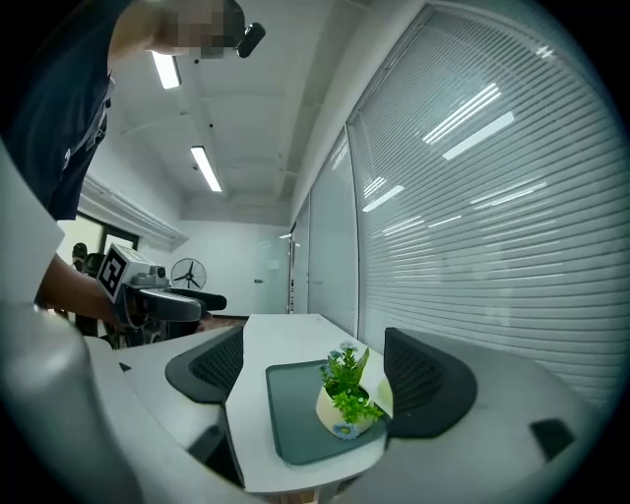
(1) How far back from the lens is the spot at pixel (284, 374)? I need it in cm. Just the number.
Solution: 36.7
(2) How much distance separates the camera from the spot at pixel (223, 174)? I need it in cm. Just the number.
Solution: 260.6
(3) Tell me how far into the scene the spot at pixel (195, 264) sits, measured from the camera. I need it in cm. Just the number.
Solution: 260.6
(4) Please give distance of the spot at pixel (397, 133) from the spot at pixel (195, 264). I need it in cm. Just the number.
Solution: 359.3
(5) What is the direct line distance between the spot at pixel (365, 242) and the spot at pixel (223, 174)? I need it in cm. Just the number.
Solution: 323.3
